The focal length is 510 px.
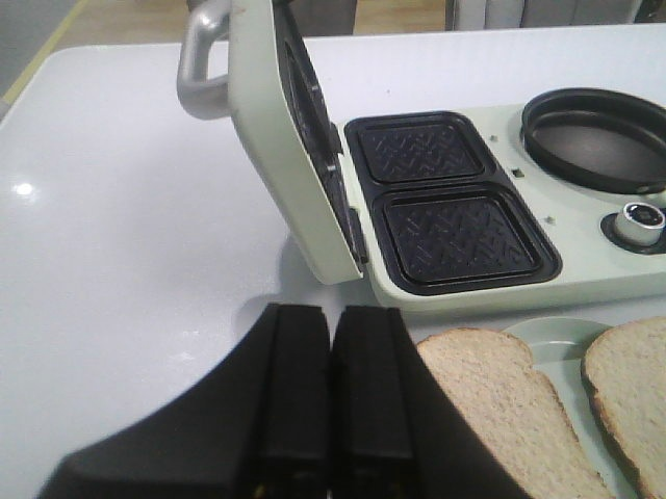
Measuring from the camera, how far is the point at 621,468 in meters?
0.34

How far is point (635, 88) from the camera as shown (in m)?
0.72

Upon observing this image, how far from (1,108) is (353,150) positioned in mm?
503

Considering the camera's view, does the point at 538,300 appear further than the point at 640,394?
Yes

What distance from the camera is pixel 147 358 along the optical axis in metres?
0.41

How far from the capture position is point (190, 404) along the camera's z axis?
77 millimetres

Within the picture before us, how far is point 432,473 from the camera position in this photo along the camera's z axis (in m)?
0.07

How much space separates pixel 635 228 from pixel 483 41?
529 mm

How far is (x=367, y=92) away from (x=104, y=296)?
1.444 ft

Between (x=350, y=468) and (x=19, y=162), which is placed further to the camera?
(x=19, y=162)

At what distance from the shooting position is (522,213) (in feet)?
1.46

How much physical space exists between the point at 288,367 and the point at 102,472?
0.120 feet

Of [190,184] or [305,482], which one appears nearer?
[305,482]

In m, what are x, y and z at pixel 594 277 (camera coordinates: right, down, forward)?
(0.199, 0.039, 0.392)

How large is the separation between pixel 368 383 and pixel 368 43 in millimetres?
816

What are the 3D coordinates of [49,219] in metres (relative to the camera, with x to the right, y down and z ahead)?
(-0.291, -0.007, 0.527)

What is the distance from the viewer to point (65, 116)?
2.192 feet

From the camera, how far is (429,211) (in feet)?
1.48

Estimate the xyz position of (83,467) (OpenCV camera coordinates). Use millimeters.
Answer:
(-30, 29, 61)

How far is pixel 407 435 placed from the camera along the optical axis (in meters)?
0.07

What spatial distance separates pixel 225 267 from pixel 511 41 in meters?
0.63

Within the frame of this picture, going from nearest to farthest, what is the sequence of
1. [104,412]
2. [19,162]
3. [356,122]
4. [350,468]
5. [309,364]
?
[350,468] → [309,364] → [104,412] → [356,122] → [19,162]

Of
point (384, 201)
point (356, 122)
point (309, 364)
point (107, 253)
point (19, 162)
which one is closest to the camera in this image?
point (309, 364)
